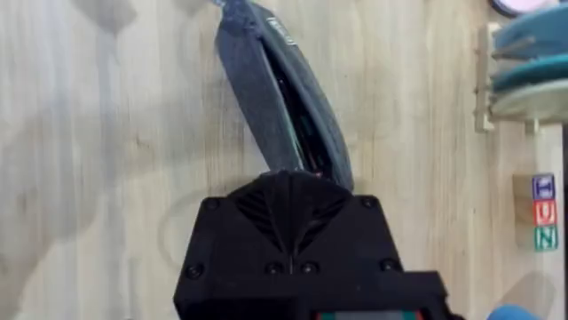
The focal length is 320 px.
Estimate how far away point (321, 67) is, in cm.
38.7
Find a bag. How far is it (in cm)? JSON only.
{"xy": [270, 89], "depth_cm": 30.1}
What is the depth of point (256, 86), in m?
0.315
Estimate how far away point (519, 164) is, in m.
0.412
